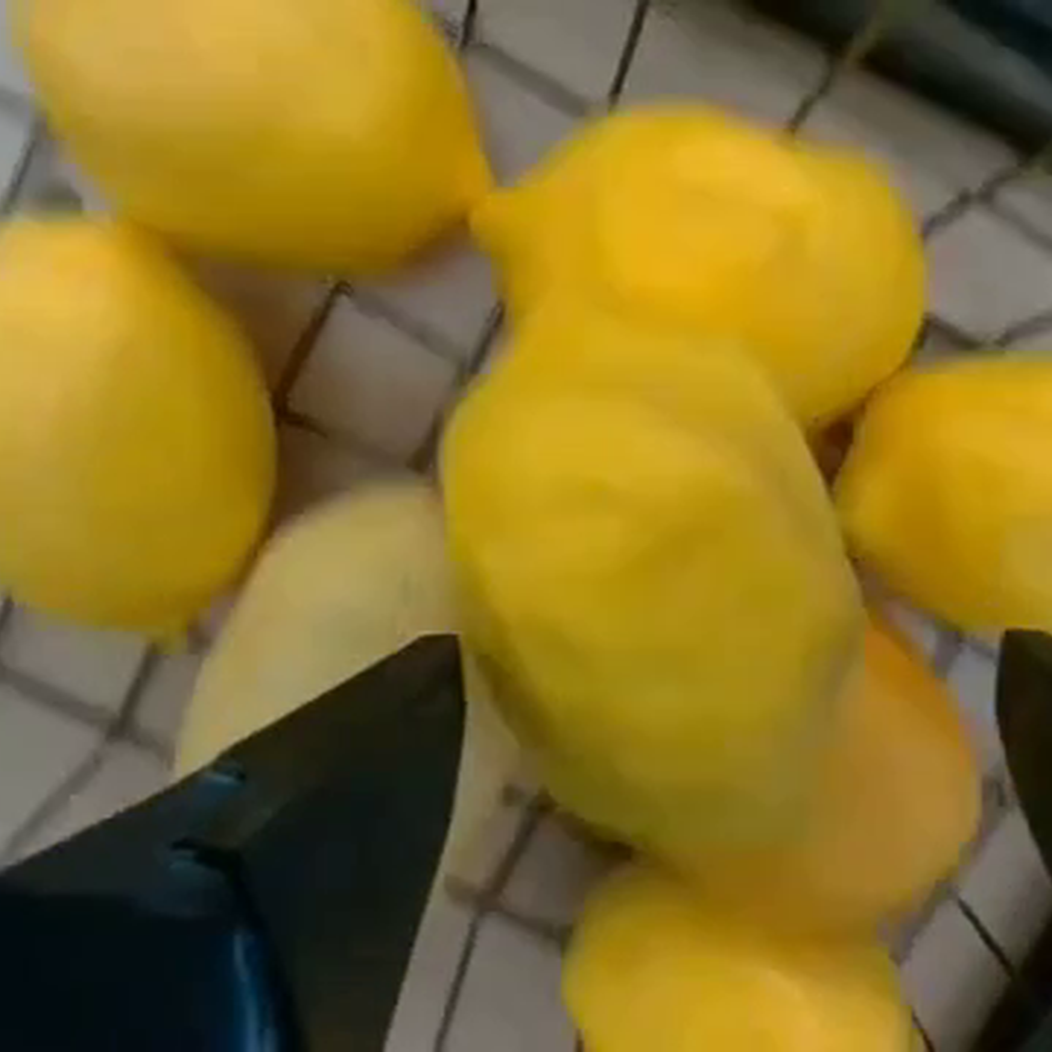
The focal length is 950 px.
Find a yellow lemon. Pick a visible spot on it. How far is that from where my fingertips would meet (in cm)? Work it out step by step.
Where the fingertips would meet: at (722, 687), depth ≈ 10.9 cm
Yellow lemon: at (264, 118), depth ≈ 12.9 cm
Forward = object depth − fingertip depth = 12.9 − 10.9 = 2.0 cm
Right of the fingertips ≈ -6.0 cm
Down from the fingertips ≈ -7.4 cm
Distance = √(forward² + right² + down²) = √(2.0² + (-6.0)² + (-7.4)²) = 9.7 cm
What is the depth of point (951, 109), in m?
0.17
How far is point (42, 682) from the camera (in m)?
0.19
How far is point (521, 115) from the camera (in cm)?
17.0
